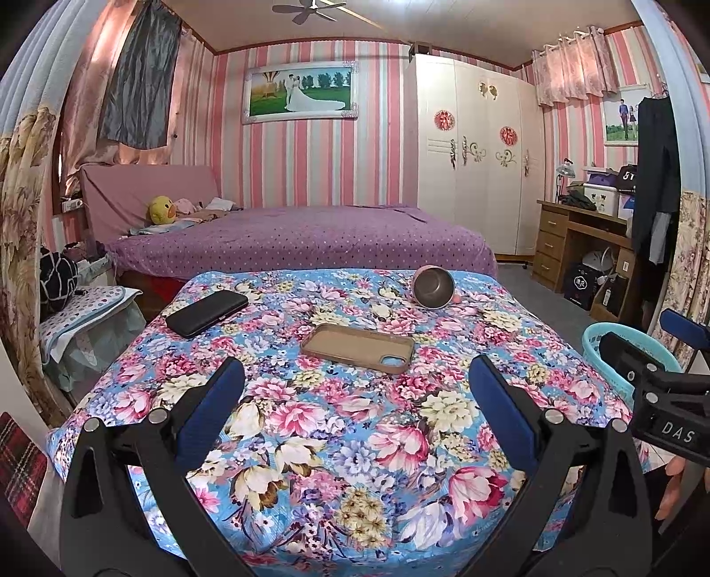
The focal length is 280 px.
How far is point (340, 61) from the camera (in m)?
2.402
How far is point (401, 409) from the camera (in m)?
0.260
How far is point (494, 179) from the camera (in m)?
2.389
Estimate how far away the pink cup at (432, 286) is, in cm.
50.1
